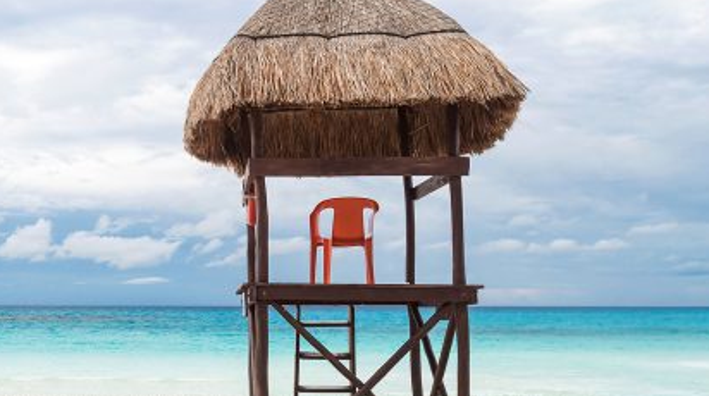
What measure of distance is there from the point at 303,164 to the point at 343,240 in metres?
0.90

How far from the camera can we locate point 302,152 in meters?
8.27

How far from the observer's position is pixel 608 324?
5184 centimetres

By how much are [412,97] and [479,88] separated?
1.54 ft

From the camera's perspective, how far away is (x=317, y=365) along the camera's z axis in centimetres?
2133

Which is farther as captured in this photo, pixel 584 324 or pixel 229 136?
pixel 584 324

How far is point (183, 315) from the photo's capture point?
63.6 meters

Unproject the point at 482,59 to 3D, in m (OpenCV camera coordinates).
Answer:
(0.89, -0.96, 6.38)

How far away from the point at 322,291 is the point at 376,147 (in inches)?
92.3

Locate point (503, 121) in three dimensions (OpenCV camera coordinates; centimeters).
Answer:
(121, -62, 745)

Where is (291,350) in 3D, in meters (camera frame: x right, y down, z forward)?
(-2.06, 4.99, 29.89)

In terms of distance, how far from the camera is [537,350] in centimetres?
2926

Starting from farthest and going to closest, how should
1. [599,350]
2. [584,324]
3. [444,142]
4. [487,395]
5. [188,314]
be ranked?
[188,314]
[584,324]
[599,350]
[487,395]
[444,142]

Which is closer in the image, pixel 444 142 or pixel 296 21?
pixel 296 21

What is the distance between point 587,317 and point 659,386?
47.9 m

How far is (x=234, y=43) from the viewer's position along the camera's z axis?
257 inches

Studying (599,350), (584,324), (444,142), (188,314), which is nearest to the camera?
(444,142)

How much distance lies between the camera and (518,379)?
19.2 metres

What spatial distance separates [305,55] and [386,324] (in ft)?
144

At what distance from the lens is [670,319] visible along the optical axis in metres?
63.1

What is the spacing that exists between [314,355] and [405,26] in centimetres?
264

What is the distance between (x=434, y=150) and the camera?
26.3 ft
